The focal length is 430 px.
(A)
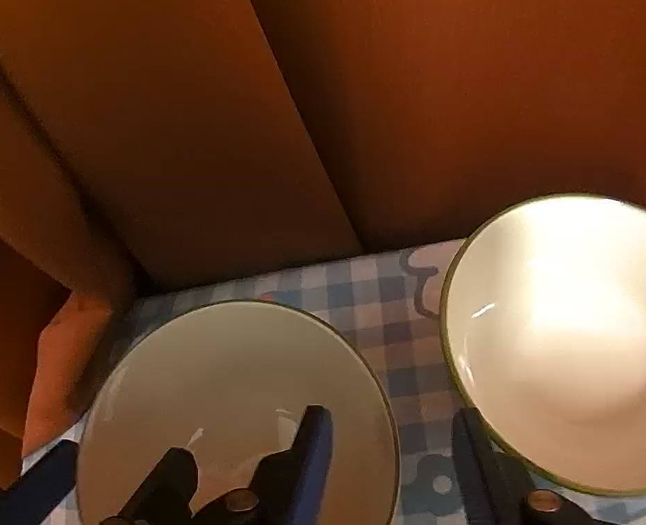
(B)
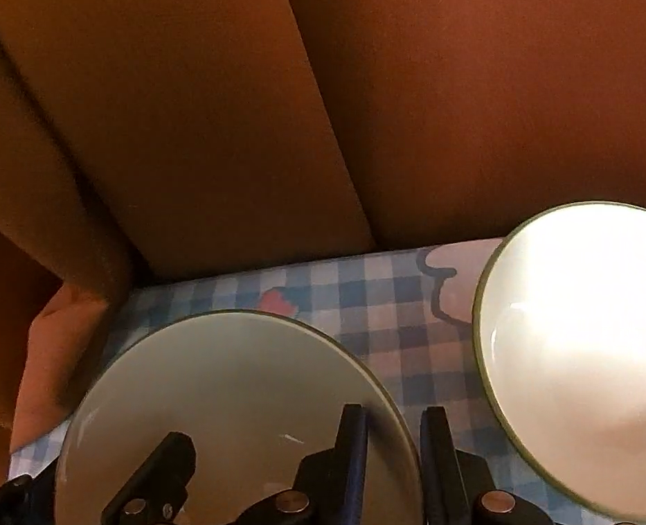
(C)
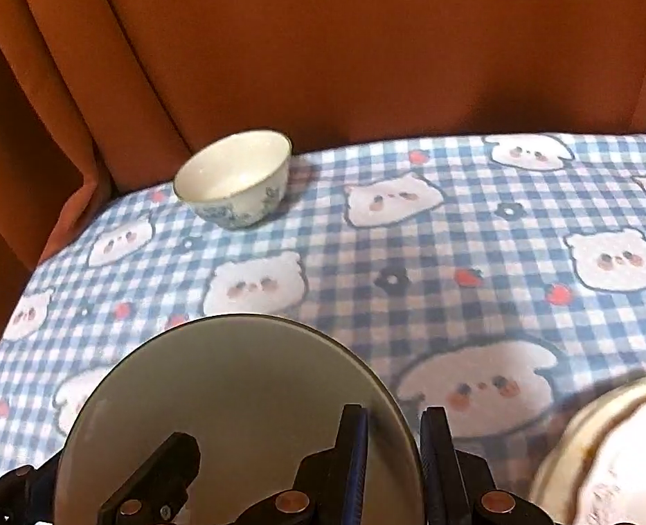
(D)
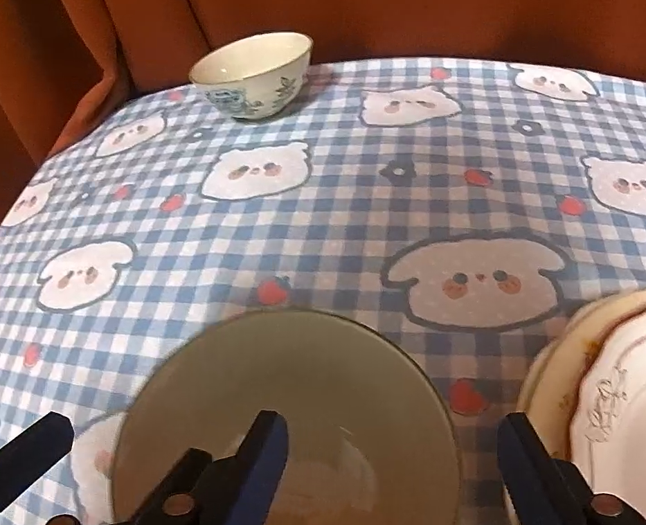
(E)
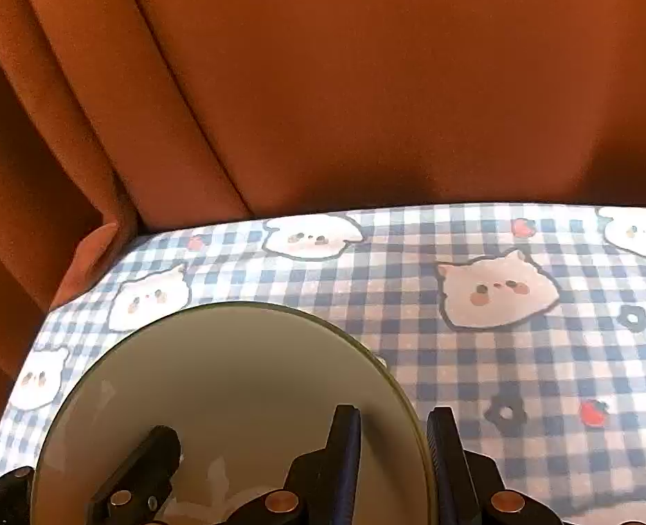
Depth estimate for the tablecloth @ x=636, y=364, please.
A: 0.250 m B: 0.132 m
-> A
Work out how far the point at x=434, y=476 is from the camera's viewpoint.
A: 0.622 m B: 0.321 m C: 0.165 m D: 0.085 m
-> D
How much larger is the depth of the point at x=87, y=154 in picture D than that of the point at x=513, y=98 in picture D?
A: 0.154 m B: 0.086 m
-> B
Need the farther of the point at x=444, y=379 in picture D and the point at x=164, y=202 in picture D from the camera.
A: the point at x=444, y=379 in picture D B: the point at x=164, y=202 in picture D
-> B
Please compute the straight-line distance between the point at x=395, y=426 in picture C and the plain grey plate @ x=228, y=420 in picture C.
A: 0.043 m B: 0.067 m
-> B
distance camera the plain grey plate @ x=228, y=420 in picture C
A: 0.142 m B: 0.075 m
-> A
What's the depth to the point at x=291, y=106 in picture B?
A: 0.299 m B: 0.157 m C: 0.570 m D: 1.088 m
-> B
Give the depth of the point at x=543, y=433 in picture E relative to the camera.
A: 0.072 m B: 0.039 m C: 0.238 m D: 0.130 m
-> C
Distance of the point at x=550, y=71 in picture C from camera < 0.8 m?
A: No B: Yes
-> B
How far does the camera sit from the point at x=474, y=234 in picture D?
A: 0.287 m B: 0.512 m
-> A
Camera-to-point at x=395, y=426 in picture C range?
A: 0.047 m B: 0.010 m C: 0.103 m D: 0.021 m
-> C
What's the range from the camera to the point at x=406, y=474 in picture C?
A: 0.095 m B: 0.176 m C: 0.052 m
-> A
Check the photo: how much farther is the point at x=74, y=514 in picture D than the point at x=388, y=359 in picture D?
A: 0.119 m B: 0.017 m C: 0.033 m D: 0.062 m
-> D
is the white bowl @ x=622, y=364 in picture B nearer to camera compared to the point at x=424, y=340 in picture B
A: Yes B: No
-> A
